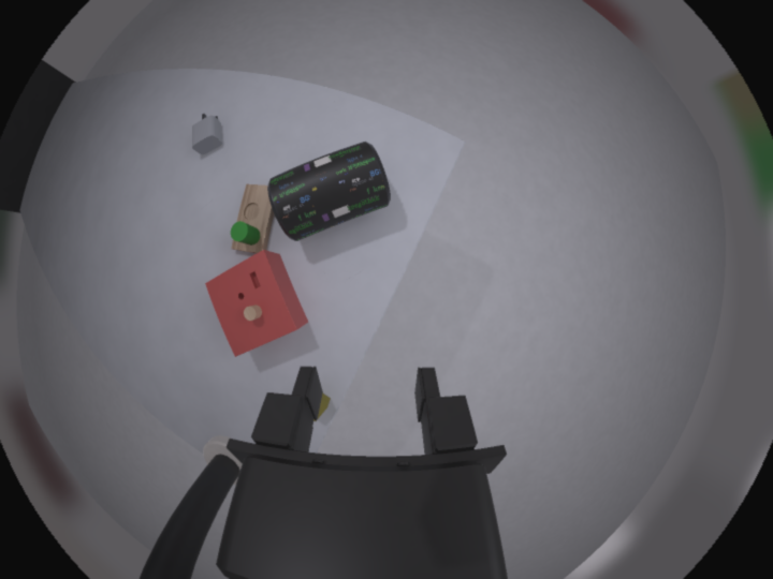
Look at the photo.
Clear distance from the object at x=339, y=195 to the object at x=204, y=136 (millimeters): 137
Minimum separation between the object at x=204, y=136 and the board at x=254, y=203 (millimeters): 93
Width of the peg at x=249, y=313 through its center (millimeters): 14
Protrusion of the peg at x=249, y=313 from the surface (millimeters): 14
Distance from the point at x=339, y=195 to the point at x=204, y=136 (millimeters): 232
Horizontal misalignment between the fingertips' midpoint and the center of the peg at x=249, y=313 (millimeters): 119
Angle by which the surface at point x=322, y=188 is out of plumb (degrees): 75
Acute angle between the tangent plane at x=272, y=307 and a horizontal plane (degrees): 0
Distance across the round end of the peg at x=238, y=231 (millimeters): 22
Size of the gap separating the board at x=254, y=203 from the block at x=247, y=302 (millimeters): 7
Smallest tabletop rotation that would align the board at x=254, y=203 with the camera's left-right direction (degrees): 80
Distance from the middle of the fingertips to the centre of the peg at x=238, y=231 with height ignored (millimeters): 177
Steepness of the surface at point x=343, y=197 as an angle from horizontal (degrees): 39
